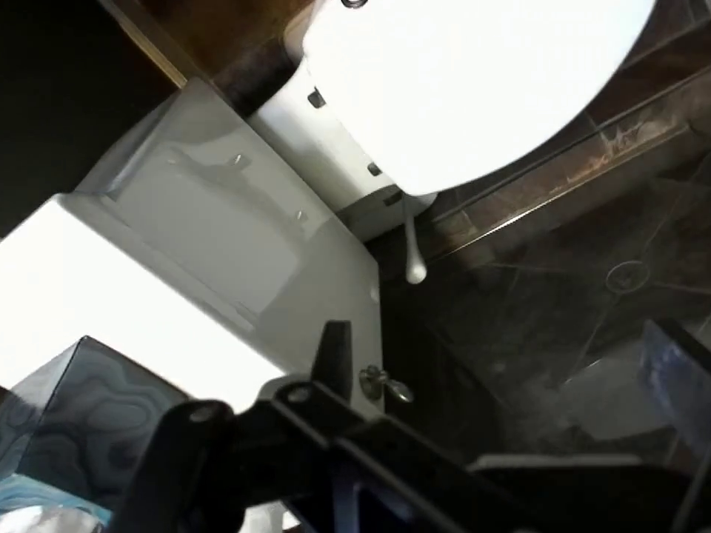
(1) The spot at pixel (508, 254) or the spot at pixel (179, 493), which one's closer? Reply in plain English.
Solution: The spot at pixel (179, 493) is closer to the camera.
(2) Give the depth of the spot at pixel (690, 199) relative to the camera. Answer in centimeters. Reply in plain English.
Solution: Roughly 105.3 centimetres.
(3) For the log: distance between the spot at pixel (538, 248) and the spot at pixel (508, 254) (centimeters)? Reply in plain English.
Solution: It's about 6.6 centimetres.
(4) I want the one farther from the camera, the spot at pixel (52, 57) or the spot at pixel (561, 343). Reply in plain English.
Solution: The spot at pixel (561, 343) lies farther out.
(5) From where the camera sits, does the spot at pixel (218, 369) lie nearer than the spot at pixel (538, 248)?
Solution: yes
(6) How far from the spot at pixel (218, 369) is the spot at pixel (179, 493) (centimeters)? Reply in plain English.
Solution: I get 43.0 centimetres.
